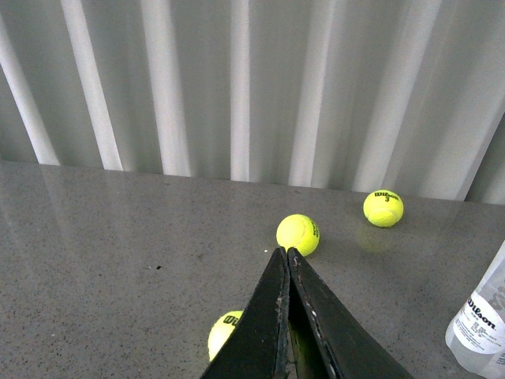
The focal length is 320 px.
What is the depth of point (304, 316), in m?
0.072
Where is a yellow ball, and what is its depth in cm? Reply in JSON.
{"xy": [297, 230], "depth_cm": 47.4}
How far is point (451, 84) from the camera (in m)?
0.578
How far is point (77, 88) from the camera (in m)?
0.638
